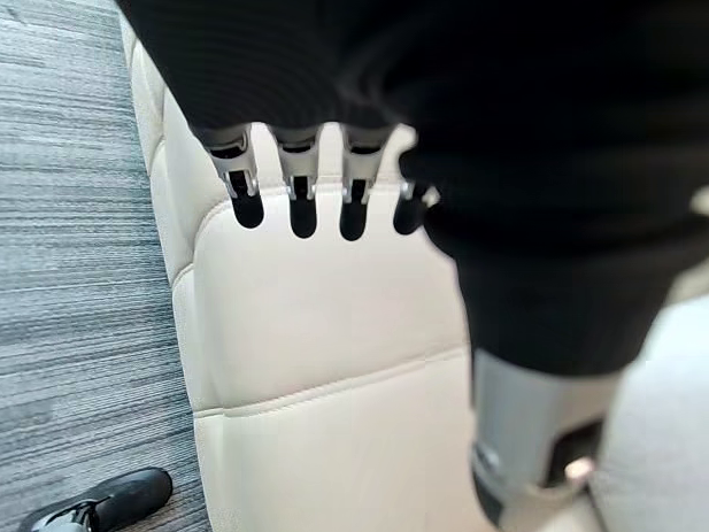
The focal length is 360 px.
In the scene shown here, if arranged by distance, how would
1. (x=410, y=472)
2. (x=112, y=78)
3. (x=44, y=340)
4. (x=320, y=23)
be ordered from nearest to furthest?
(x=320, y=23) < (x=410, y=472) < (x=44, y=340) < (x=112, y=78)

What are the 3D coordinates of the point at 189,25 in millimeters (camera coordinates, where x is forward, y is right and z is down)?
(66, -29, -41)

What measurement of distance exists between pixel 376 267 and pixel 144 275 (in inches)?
19.06

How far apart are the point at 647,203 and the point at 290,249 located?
0.930 ft

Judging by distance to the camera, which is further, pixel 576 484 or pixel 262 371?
pixel 262 371

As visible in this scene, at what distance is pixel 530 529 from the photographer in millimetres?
83

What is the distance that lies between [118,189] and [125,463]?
45.9cm

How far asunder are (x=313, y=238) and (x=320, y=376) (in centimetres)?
11.7

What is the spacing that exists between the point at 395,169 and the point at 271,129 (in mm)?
277

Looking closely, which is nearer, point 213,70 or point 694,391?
point 213,70

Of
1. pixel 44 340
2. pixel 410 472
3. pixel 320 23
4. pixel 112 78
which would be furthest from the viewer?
pixel 112 78

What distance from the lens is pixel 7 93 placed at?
642 millimetres

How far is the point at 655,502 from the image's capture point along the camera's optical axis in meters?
0.36

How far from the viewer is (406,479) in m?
0.27

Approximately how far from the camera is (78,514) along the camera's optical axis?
457 millimetres

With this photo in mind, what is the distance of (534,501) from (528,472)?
0.034ft

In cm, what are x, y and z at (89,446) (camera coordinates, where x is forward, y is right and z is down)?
(50.7, -38.1, 26.0)

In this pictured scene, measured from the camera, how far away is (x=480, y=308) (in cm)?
6.2

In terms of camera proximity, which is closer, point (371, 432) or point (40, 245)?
point (371, 432)

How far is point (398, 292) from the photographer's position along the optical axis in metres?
0.32

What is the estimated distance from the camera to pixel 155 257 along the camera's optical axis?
64.0cm

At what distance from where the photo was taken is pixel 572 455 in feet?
0.21

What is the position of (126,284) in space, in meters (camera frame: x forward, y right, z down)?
(0.604, -0.377, 0.032)
